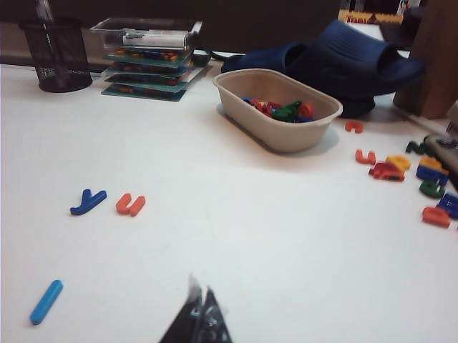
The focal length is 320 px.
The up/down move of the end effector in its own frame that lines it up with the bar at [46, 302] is 11.2 centimeters down.
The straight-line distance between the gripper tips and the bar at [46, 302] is 18.1 centimeters.
